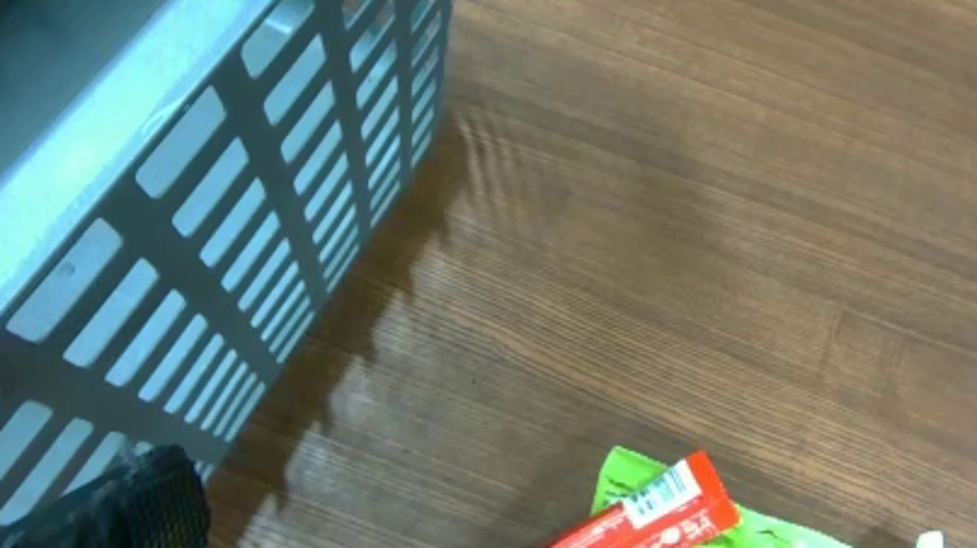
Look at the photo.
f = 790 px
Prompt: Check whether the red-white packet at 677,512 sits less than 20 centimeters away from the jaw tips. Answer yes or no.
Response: no

